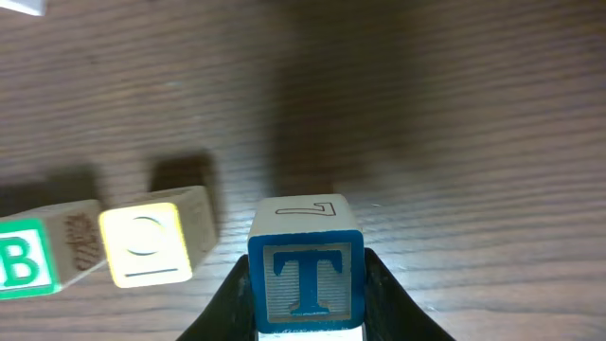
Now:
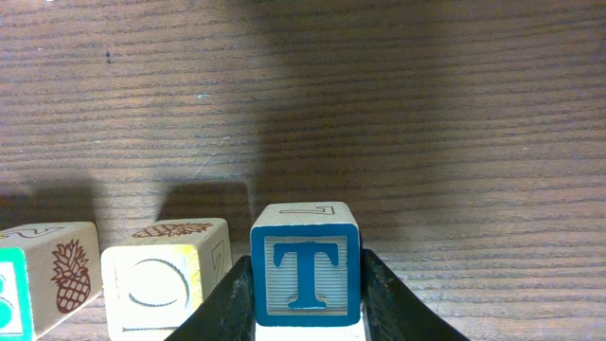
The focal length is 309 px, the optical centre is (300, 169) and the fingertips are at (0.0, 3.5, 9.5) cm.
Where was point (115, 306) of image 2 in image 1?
[117, 257]
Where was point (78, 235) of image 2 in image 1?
[84, 209]
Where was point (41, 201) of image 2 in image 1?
[53, 186]
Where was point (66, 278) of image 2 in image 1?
[79, 243]
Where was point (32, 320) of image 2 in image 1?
[56, 274]
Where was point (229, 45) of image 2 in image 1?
[191, 38]
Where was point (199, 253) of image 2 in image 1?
[177, 209]
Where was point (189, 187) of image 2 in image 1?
[173, 161]
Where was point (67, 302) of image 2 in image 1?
[83, 262]
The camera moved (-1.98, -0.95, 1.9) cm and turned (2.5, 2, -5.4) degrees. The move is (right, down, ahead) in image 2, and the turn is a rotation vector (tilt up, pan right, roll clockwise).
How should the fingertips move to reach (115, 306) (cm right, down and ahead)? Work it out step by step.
In image 1: (117, 257)
Lens distortion: small
Corrected for the turn = (117, 257) rotated by (-2.5, -2, 5.4) degrees = (91, 255)
Disparity in y = 255 - 306 = -51 px
Pixels from centre = 255 - 169 = 86 px
Depth = (focal length · move down - pixels from centre · move ahead) / disparity = (309 · (-0.95) - 86 · 1.9) / (-51) = (-293.55 - 163.4) / (-51) = -456.95 / (-51) = 9.0 cm
Right of the camera = (x - centre x) · depth / focal length = (115 - 300) · 9.0 / 309 = -5.4 cm
Down from the camera = (y - centre y) · depth / focal length = (306 - 169) · 9.0 / 309 = 4.0 cm
From the fingertips = (right, down, depth) - fingertips = (-5.4, 4.0, 9.0) - (0.0, 3.5, 9.5) = (-5.4, 0.5, -0.5) cm
Between the fingers? no
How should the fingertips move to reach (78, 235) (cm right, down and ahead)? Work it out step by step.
In image 1: (84, 209)
Lens distortion: small
Corrected for the turn = (84, 209) rotated by (-2.5, -2, 5.4) degrees = (63, 202)
Disparity in y = 202 - 235 = -33 px
Pixels from centre = 202 - 169 = 33 px
Depth = (focal length · move down - pixels from centre · move ahead) / disparity = (309 · (-0.95) - 33 · 1.9) / (-33) = (-293.55 - 62.7) / (-33) = -356.25 / (-33) = 10.8 cm
Right of the camera = (x - centre x) · depth / focal length = (78 - 300) · 10.8 / 309 = -7.8 cm
Down from the camera = (y - centre y) · depth / focal length = (235 - 169) · 10.8 / 309 = 2.3 cm
From the fingertips = (right, down, depth) - fingertips = (-7.8, 2.3, 10.8) - (0.0, 3.5, 9.5) = (-7.8, -1.2, 1.3) cm
Between the fingers? no
